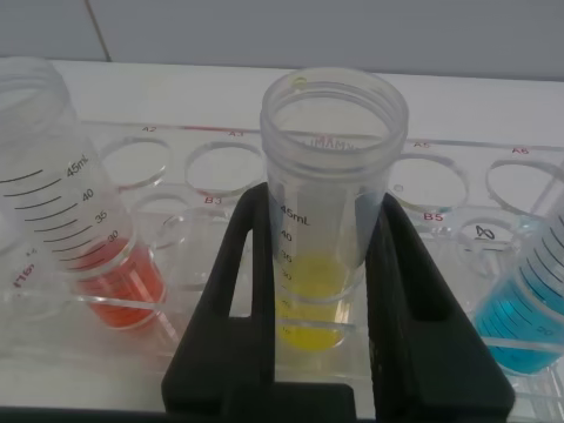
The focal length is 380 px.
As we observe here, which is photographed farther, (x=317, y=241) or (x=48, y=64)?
(x=48, y=64)

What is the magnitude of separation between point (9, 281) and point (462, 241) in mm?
242

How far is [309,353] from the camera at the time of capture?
0.163 m

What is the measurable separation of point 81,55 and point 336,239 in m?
0.345

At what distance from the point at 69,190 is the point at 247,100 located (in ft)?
0.728

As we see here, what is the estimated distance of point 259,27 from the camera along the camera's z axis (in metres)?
0.307

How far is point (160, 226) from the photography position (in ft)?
0.610

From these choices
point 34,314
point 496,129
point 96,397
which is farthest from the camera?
point 496,129

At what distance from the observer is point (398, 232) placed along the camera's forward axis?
0.102m

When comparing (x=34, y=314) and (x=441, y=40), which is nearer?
(x=34, y=314)

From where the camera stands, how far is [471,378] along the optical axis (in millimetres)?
67

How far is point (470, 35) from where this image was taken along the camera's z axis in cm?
28.9

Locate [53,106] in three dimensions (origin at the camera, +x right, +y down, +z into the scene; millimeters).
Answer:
(-54, -25, 90)

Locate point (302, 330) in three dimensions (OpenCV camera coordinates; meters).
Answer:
(0.008, 0.043, 0.138)

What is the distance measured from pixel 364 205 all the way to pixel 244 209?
0.121 ft

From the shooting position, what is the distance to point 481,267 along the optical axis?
0.188m

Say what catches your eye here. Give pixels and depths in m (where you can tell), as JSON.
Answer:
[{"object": "clear rack", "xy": [442, 176]}, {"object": "red-orange tube", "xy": [113, 282], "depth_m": 0.125}]

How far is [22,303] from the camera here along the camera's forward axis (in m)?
0.190
